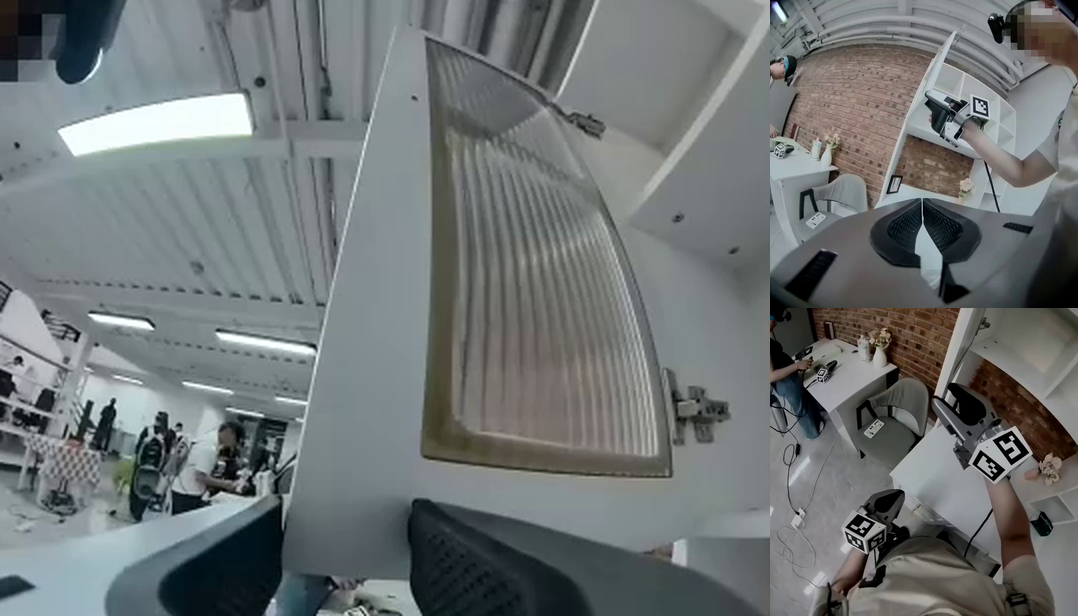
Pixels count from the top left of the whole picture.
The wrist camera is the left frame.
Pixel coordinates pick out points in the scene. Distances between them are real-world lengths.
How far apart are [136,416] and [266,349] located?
2.48 meters

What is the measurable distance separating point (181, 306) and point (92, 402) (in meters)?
2.66

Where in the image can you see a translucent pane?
(549,294)

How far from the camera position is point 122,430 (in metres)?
3.24

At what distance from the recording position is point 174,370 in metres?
3.69

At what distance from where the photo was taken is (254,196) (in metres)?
1.95

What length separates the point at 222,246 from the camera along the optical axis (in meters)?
2.39

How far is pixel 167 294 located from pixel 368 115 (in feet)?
9.82

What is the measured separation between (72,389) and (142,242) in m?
3.39

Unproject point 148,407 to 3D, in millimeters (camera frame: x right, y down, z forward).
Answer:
(-3466, 1373, 3495)

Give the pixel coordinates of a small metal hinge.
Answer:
(694, 404)

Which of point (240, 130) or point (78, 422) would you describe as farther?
point (78, 422)

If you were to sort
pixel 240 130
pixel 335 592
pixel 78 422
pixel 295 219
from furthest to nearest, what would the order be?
pixel 78 422, pixel 295 219, pixel 240 130, pixel 335 592

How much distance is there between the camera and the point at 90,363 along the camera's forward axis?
11.187 ft

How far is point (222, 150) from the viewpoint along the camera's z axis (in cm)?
142.4

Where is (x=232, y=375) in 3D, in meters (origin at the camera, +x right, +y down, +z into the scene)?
(-2.083, 0.886, 3.748)

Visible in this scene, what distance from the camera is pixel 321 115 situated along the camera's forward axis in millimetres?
1493

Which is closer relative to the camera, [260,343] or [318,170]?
[318,170]

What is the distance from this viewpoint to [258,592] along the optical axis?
0.06 meters
